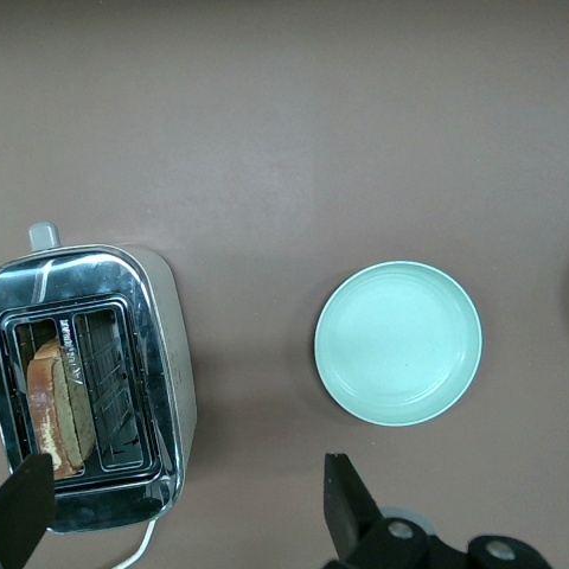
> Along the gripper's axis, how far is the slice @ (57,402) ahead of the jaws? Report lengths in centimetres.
18.9
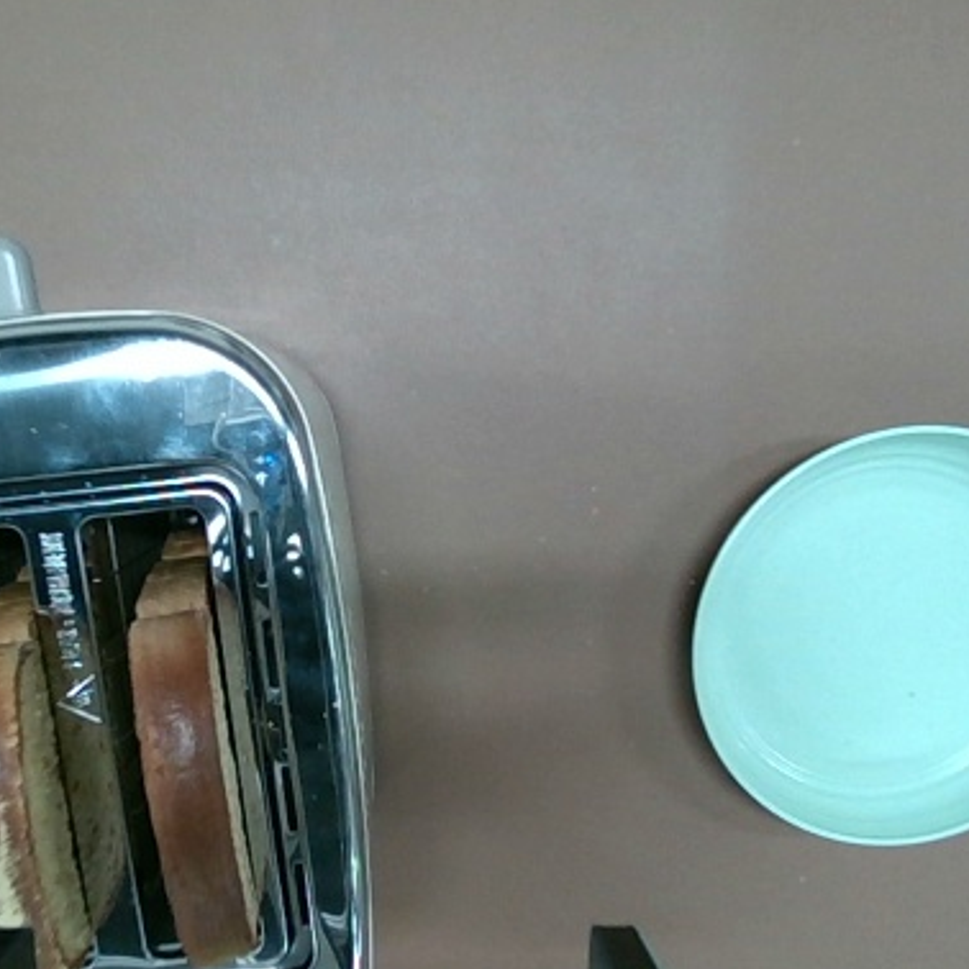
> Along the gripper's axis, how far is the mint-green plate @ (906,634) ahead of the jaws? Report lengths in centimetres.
30.7
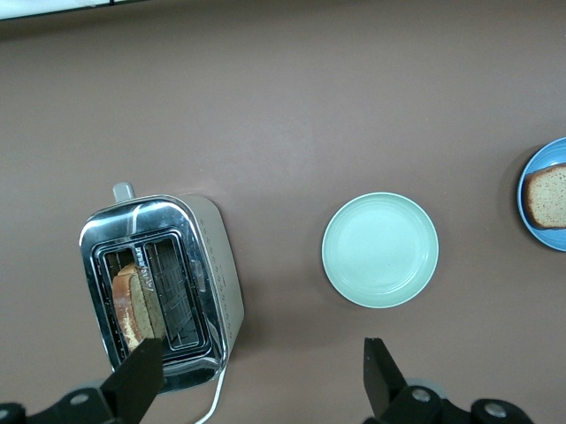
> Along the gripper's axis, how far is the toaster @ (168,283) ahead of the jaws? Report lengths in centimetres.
29.5
